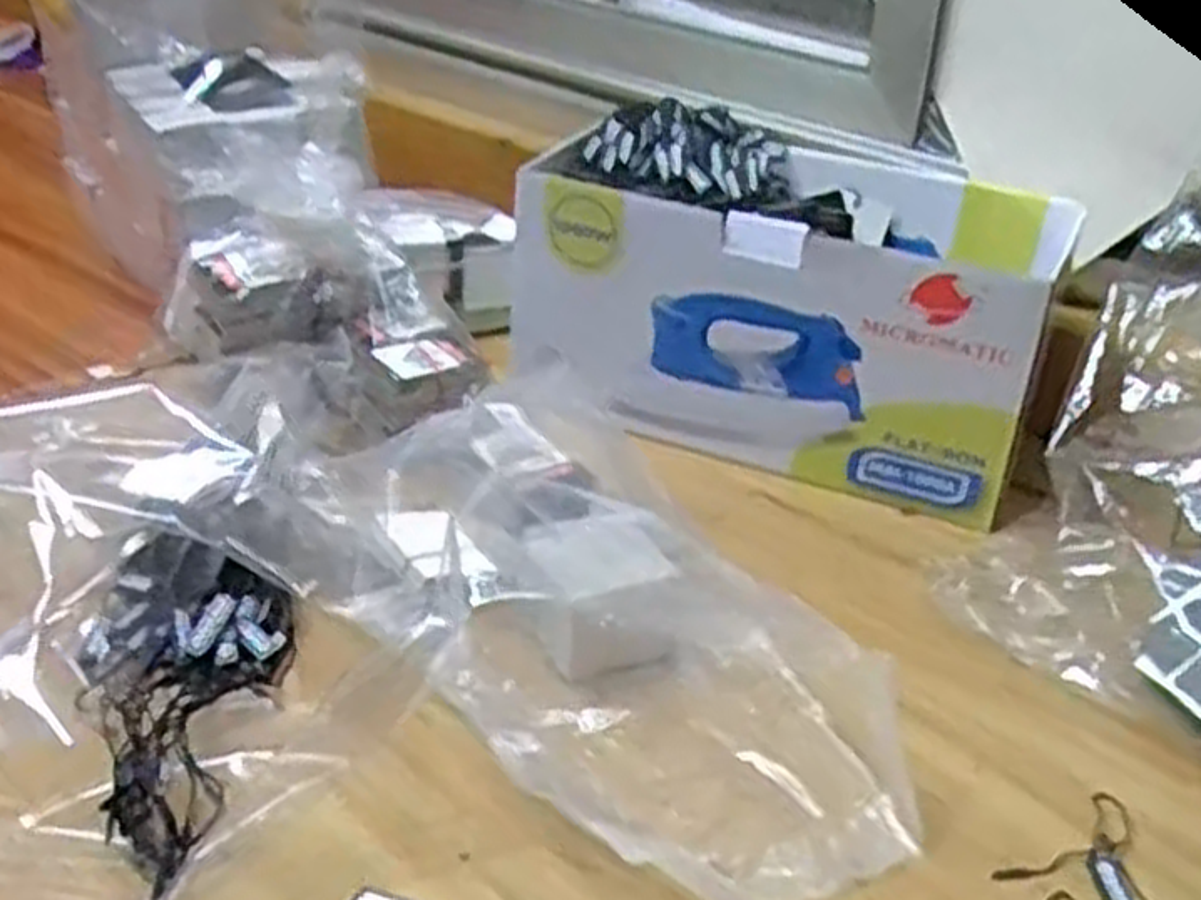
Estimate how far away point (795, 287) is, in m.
0.613
